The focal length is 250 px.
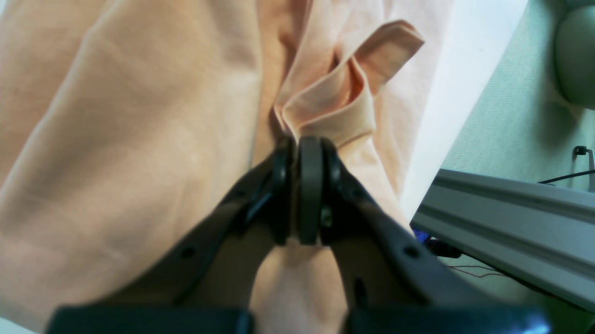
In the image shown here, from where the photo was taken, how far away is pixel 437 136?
154 mm

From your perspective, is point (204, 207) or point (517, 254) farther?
point (517, 254)

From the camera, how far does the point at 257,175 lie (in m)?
0.095

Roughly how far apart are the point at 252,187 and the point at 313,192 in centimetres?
2.2

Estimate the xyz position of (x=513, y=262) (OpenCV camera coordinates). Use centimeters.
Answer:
(13.7, 6.1, 16.2)

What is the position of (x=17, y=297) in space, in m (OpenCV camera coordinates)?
(-0.116, 0.052, 0.100)

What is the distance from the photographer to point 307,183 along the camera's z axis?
0.298 ft

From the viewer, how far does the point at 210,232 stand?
0.068 meters

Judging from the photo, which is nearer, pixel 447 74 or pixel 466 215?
pixel 447 74

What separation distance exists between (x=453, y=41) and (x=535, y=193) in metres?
0.117

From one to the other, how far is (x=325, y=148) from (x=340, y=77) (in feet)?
0.123

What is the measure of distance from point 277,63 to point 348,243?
93mm

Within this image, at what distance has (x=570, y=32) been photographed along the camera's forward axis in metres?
1.208

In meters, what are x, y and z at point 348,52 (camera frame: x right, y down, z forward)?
(0.022, -0.055, 0.119)

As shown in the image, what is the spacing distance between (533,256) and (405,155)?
10.5cm

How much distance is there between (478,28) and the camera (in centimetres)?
14.9

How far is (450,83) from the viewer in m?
0.150

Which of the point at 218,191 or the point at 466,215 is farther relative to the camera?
the point at 466,215

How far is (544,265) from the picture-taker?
14.8 centimetres

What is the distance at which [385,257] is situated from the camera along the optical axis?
0.061 m

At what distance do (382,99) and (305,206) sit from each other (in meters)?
0.084
